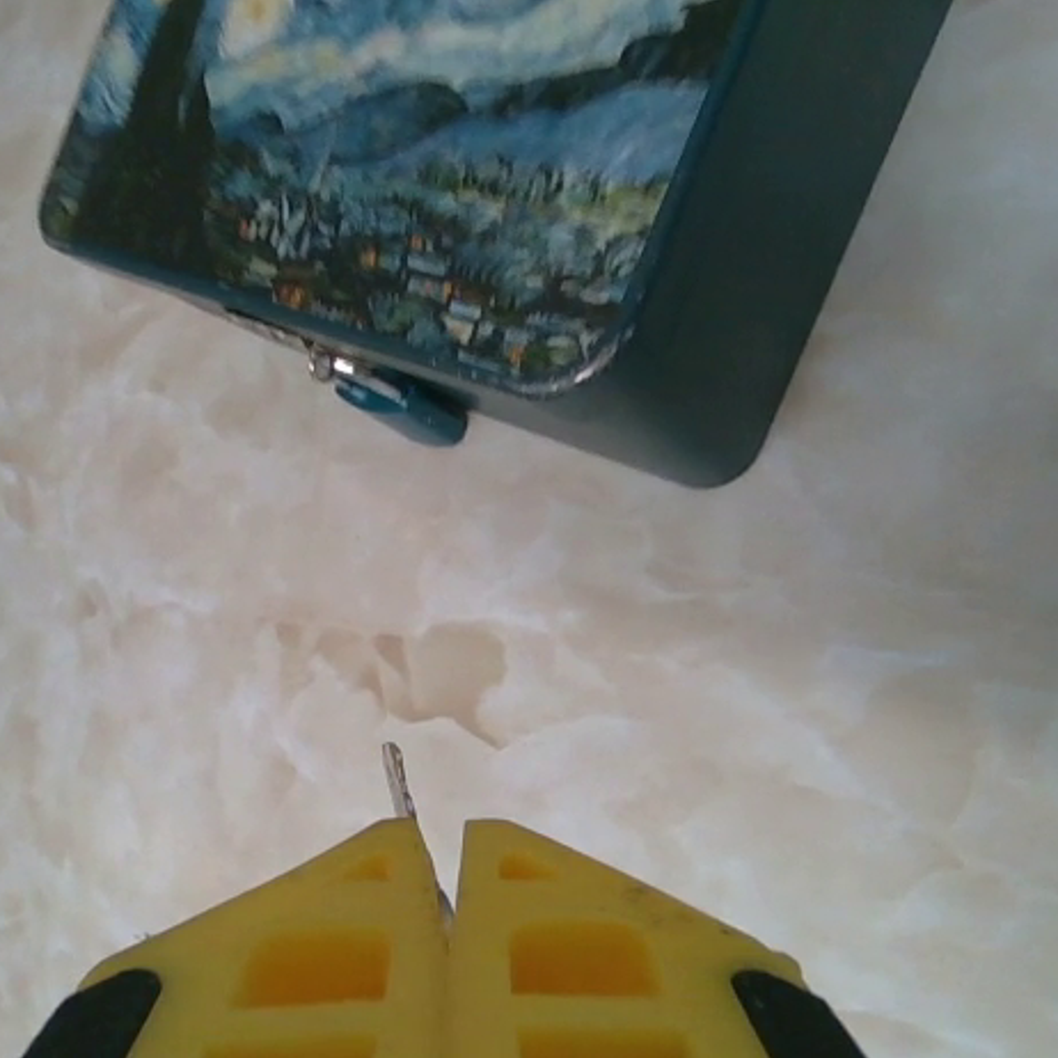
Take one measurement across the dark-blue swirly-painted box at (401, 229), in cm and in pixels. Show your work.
Physical size ≈ 18.5 cm
Endpoints: (44, 229), (850, 229)
Size in pixels = 850 - 44 = 806 px
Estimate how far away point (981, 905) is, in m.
0.15
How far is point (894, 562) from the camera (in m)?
0.17
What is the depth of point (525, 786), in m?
0.20
